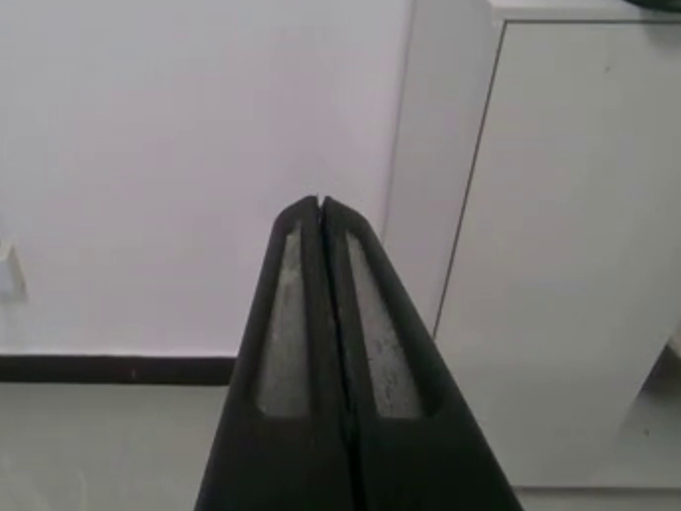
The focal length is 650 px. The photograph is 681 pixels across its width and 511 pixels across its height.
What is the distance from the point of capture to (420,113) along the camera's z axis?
1.938 ft

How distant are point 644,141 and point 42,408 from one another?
813 mm

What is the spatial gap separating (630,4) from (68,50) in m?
0.494

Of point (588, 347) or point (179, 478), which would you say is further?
point (179, 478)

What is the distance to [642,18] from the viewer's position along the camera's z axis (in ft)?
1.328

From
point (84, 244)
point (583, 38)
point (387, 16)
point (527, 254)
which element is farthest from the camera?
point (84, 244)

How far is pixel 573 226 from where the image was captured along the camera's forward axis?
507 mm

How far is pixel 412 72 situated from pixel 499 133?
204 mm

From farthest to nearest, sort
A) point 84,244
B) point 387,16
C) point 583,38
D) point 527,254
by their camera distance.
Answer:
point 84,244
point 387,16
point 527,254
point 583,38

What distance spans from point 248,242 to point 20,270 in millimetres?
295

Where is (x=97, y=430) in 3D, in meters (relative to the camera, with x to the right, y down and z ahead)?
(-0.340, 0.245, 0.866)

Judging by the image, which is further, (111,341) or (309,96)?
(111,341)

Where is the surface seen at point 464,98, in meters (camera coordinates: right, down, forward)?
(0.085, -0.111, 0.465)

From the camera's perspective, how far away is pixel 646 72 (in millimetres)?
429

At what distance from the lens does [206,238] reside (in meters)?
0.776

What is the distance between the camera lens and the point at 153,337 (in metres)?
0.878

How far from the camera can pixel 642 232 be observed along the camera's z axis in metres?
0.519

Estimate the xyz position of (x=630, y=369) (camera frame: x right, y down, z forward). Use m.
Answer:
(0.265, 0.105, 0.628)

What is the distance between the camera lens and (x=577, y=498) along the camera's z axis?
0.872 m

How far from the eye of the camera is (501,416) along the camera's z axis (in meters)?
0.666

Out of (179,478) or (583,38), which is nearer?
(583,38)

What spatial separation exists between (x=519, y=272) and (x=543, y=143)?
0.388 ft

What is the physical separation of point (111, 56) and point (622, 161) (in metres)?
0.470
